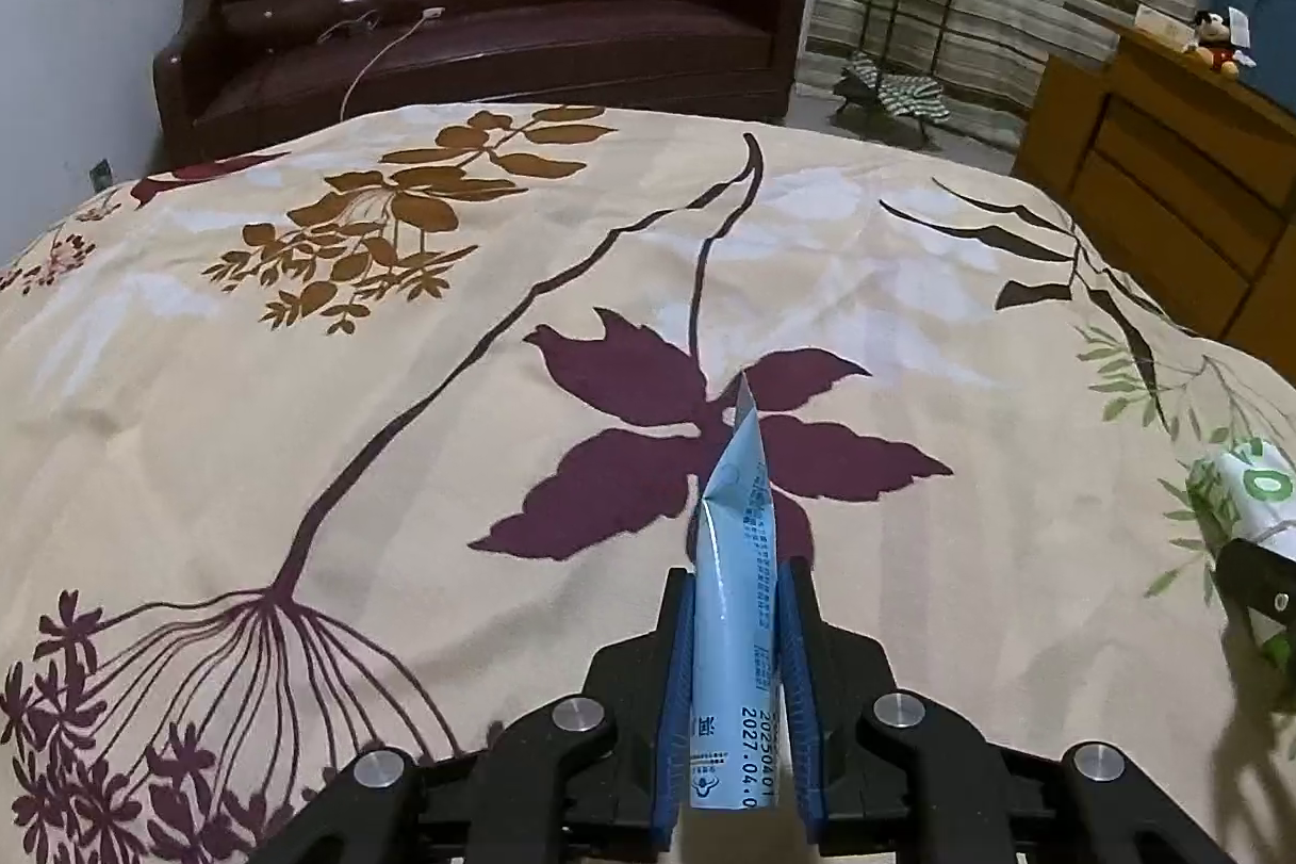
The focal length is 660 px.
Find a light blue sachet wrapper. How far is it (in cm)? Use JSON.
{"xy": [735, 703], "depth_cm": 10.0}
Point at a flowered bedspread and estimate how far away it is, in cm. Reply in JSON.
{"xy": [309, 453], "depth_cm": 15.9}
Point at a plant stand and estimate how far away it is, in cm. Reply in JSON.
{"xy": [888, 107], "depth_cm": 196.2}
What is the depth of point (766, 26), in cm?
176.1
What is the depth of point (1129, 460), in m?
0.203
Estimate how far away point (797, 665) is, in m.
0.092
